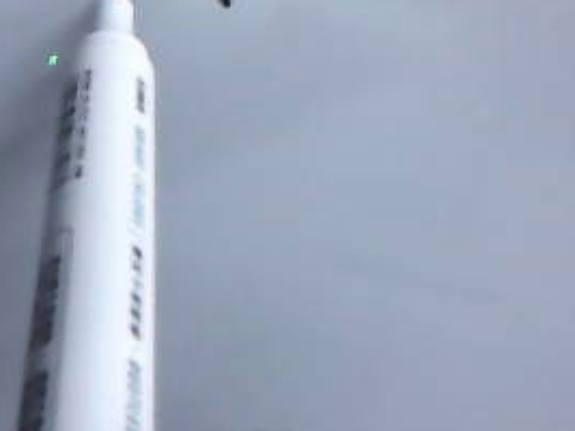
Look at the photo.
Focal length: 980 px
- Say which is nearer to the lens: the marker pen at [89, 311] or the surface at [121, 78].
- The marker pen at [89, 311] is in front.
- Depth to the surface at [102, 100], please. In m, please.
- Roughly 0.138 m from the viewpoint.
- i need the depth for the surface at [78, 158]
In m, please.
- The camera is 0.131 m from the surface at [78, 158].
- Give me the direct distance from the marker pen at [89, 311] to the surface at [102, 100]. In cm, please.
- Somewhere around 3.8 cm.
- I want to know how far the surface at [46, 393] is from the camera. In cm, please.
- 10.5 cm, roughly.
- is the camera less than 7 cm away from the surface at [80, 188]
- no
